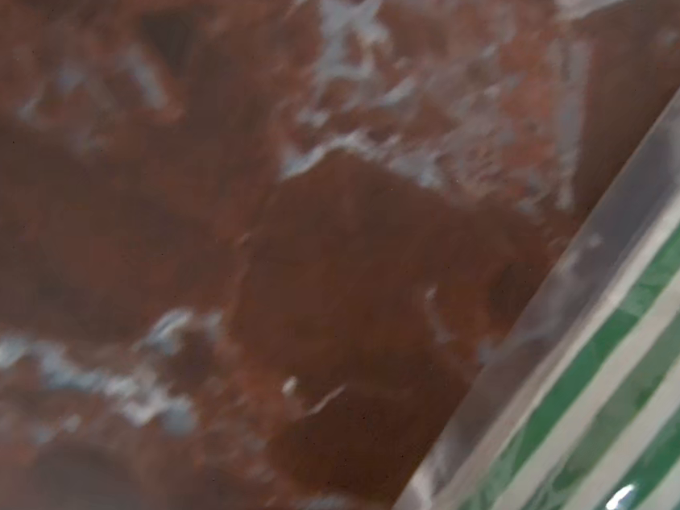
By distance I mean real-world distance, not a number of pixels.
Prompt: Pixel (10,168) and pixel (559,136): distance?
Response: ~0.09 metres

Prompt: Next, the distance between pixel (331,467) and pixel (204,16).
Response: ~0.07 metres

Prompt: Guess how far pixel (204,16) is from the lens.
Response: ~0.10 metres

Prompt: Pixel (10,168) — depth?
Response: ~0.10 metres

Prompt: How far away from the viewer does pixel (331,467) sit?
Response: ~0.10 metres

